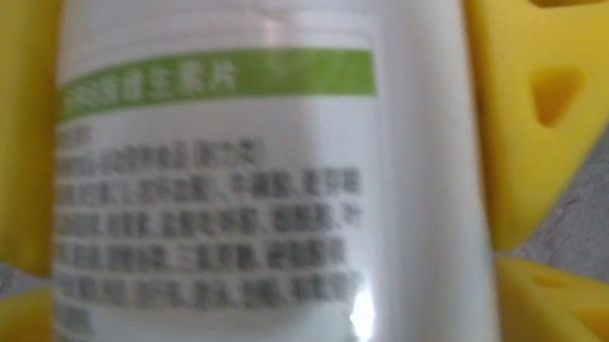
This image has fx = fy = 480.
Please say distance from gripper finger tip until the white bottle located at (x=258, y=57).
About 6.3 cm
